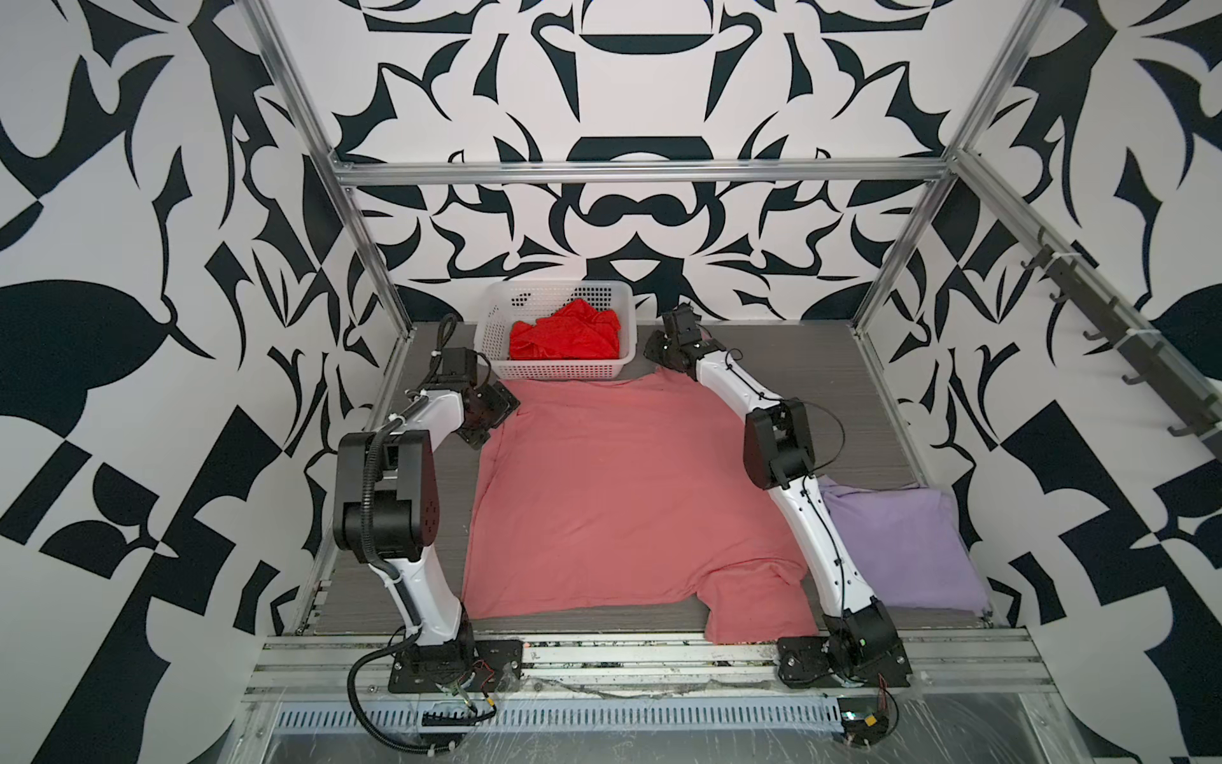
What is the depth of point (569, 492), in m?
0.942
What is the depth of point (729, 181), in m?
0.997
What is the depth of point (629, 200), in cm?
103.3
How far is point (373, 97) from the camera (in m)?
0.862
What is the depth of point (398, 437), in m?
0.526
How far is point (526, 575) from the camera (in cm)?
84.8
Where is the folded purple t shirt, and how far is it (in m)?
(909, 540), 0.861 m
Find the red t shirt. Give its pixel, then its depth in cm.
(578, 329), 114.3 cm
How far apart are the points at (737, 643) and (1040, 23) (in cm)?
109.0
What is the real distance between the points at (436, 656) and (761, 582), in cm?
52.5
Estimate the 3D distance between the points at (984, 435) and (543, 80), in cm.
100.7
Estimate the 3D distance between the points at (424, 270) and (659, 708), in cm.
100.7
